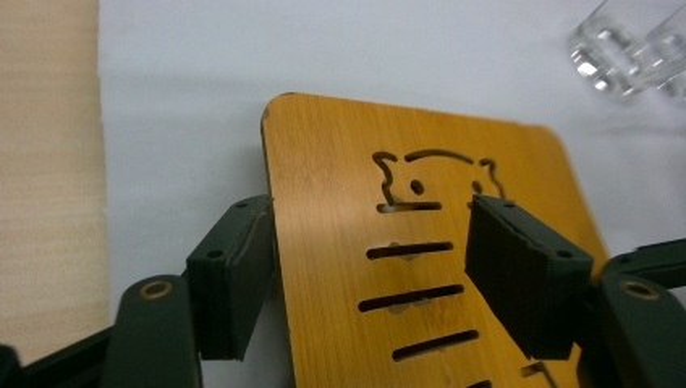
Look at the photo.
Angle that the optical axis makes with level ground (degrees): 58°
